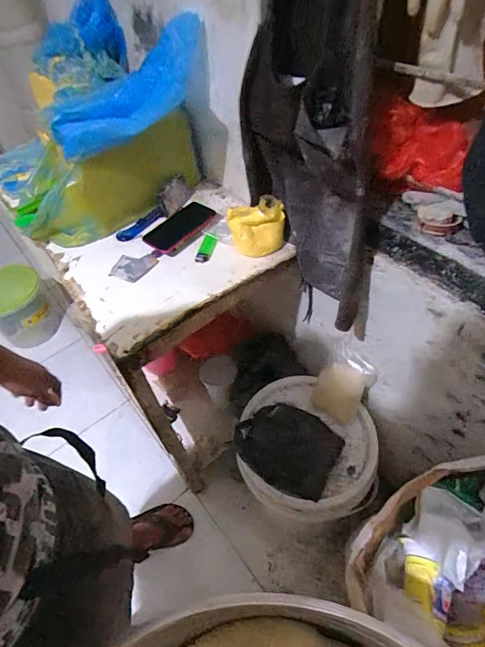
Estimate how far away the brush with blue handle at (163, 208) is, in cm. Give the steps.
Opposite edges: (121, 242), (183, 180)
Actual span ≈ 19.3 cm
Span in pixels = √((183 − 121)² + (242 − 180)²) = 88 px
Focal length ≈ 370 px
Distance from the camera = focal length × actual span / span in pixels = 370 × 19.3 / 88 = 81.1 cm
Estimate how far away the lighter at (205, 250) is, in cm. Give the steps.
Opposite edges: (212, 235), (200, 263)
Actual span ≈ 6.0 cm
Span in pixels = √((212 − 200)² + (263 − 235)²) = 30 px
Distance from the camera = focal length × actual span / span in pixels = 370 × 6.0 / 30 = 74.0 cm
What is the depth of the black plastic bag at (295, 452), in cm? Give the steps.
Opposite edges: (236, 425), (332, 469)
Actual span ≈ 23.4 cm
Span in pixels = √((332 − 236)² + (469 − 425)²) = 106 px
Distance from the camera = focal length × actual span / span in pixels = 370 × 23.4 / 106 = 81.7 cm
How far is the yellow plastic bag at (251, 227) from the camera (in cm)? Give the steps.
Opposite edges: (261, 197), (261, 257)
Actual span ≈ 11.4 cm
Span in pixels = 257 − 197 = 60 px
Distance from the camera = focal length × actual span / span in pixels = 370 × 11.4 / 60 = 70.3 cm
